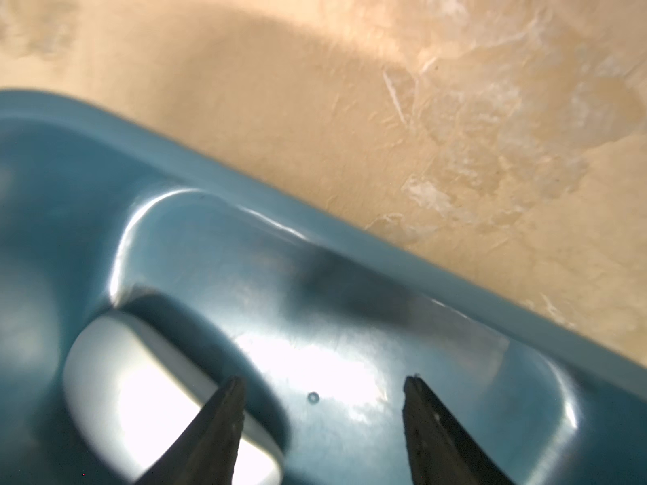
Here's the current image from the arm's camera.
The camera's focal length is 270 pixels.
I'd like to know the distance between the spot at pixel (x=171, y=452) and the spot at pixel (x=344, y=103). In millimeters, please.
119 mm
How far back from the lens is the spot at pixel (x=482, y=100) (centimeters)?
10.8 cm
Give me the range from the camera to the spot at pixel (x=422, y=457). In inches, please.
3.2 in
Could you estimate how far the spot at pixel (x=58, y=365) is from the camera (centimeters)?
11.3 cm
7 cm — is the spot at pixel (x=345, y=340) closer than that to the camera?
no
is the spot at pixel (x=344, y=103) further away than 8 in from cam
no
